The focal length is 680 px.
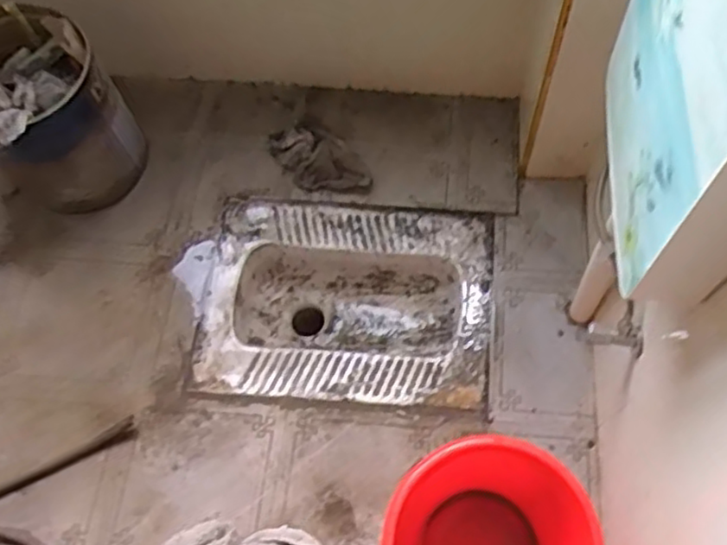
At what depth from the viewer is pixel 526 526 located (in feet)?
3.697

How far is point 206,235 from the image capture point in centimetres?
143.5

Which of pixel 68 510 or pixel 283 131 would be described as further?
pixel 283 131

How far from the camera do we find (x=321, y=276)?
4.901 feet

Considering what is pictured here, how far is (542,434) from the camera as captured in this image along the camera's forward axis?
4.033 feet

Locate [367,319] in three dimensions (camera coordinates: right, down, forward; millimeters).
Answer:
(11, 101, 1479)

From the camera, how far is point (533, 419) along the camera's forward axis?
1.238m

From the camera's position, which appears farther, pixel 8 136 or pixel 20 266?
pixel 20 266

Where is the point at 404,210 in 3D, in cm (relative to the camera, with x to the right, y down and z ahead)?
(8.7, -13.3, 143.7)

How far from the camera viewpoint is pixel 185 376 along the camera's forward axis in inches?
51.86

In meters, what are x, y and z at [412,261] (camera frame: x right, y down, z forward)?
(0.106, -0.024, 1.442)

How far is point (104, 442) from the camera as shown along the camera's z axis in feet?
4.114

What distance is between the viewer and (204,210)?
57.79 inches

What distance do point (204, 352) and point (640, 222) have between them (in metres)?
0.874

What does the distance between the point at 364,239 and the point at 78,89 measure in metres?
0.591

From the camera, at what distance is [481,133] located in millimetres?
1527

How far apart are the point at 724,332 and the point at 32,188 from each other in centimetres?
131.4

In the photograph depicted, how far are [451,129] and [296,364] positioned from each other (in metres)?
0.635

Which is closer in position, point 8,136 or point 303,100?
point 8,136

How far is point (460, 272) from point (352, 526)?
0.540 meters

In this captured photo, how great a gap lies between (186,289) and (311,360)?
0.297 metres
